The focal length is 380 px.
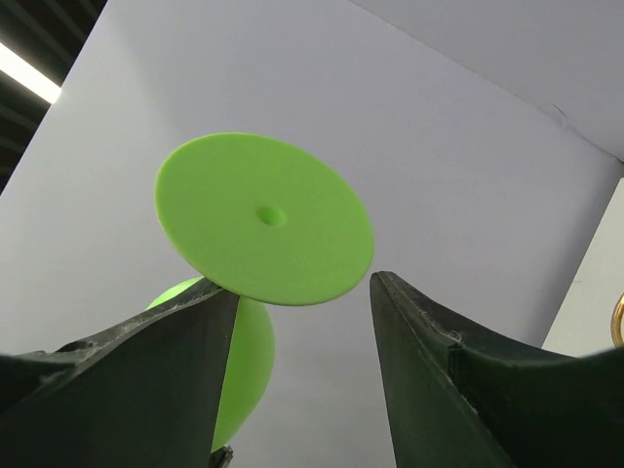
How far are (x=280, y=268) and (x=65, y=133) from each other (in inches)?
25.66

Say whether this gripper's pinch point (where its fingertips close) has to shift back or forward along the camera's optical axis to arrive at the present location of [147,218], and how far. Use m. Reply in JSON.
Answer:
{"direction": "forward", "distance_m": 0.462}

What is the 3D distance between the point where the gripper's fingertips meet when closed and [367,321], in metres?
0.530

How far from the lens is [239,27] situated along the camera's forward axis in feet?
2.053

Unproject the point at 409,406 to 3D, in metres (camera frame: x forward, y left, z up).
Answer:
(0.097, -0.026, -0.045)

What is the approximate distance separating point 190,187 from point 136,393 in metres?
0.060

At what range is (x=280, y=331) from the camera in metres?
0.633

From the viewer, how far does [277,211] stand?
0.107 metres

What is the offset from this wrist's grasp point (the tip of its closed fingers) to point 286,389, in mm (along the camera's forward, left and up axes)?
(486, 36, -245)

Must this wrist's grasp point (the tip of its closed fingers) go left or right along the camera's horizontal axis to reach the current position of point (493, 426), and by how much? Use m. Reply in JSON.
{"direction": "right", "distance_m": 0.031}

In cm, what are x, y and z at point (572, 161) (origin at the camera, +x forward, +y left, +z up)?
(70.2, -48.8, 12.9)

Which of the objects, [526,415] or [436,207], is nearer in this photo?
[526,415]

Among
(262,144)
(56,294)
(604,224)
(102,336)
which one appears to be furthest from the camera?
(604,224)

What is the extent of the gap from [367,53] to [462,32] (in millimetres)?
153

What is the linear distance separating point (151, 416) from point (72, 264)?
0.636m

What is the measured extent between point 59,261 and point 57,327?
0.103 m

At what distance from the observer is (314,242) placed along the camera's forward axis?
104 millimetres

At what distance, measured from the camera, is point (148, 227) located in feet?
2.004

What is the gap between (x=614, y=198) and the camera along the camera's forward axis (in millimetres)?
678

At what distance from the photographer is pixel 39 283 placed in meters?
0.595

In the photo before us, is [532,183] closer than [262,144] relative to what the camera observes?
No

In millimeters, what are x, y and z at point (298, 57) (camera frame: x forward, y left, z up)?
(637, 18, 291)

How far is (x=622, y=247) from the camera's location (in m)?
0.613

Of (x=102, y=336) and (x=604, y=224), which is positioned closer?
(x=102, y=336)

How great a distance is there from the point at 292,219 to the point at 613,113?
73.5 cm

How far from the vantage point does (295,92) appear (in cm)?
63.6

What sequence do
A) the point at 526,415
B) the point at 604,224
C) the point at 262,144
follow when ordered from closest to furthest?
the point at 526,415 < the point at 262,144 < the point at 604,224
